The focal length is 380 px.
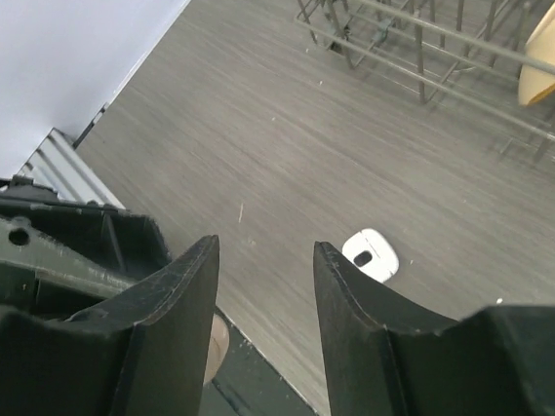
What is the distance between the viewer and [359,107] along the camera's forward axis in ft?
1.43

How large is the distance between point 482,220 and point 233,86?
0.34 m

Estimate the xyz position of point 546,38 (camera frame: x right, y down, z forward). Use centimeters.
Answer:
(17.4, -11.0, 24.6)

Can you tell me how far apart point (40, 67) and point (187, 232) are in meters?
0.36

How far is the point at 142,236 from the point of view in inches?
8.00

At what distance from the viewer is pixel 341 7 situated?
48.4cm

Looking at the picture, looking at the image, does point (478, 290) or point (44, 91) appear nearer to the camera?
point (478, 290)

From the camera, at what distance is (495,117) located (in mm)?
379

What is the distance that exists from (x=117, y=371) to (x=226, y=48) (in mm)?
546

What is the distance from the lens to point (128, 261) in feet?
0.59

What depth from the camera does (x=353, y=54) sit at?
459 mm

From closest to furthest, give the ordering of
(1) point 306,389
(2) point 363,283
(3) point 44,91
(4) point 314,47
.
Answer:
(2) point 363,283 → (1) point 306,389 → (4) point 314,47 → (3) point 44,91

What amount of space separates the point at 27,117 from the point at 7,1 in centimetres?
17.1

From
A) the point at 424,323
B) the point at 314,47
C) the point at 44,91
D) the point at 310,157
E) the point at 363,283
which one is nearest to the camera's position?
the point at 424,323

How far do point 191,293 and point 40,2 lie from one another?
60.5 centimetres

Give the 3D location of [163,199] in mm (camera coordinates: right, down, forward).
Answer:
(-152, -12, 507)

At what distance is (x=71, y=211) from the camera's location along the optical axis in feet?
0.60

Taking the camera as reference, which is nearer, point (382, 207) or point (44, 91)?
point (382, 207)

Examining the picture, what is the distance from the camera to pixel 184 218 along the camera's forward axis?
48.5 centimetres

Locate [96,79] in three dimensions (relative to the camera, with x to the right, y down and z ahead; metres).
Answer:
(-0.308, -0.219, 0.637)

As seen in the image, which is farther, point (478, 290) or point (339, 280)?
point (478, 290)

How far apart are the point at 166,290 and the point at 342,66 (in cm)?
42.7

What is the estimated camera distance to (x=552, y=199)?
342 millimetres
